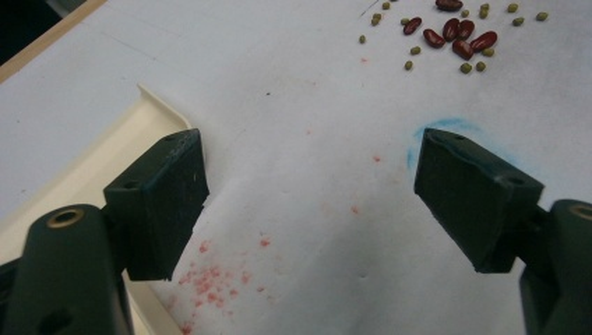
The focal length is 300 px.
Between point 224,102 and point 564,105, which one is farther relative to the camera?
point 224,102

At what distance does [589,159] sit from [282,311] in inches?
5.72

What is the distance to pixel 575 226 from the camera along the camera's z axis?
6.5 cm

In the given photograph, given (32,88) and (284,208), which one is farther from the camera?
(32,88)

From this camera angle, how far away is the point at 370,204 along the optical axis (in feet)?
0.47

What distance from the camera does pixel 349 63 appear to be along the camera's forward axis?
19.0 cm

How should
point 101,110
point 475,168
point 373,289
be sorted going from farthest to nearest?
point 101,110
point 373,289
point 475,168

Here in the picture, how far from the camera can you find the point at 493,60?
163mm

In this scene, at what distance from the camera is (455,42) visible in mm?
172

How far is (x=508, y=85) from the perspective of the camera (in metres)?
0.15

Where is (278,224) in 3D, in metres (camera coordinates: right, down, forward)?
(-0.009, 0.028, 0.150)

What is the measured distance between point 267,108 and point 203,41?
0.338ft

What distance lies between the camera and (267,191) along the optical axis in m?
0.16

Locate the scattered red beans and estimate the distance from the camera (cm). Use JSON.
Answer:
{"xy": [458, 35], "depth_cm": 17.6}

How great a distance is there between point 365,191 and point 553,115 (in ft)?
0.31

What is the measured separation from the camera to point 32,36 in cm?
128.9

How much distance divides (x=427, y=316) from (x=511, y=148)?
0.09 meters

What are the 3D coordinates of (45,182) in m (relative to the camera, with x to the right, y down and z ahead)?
(-0.176, 0.010, 0.210)
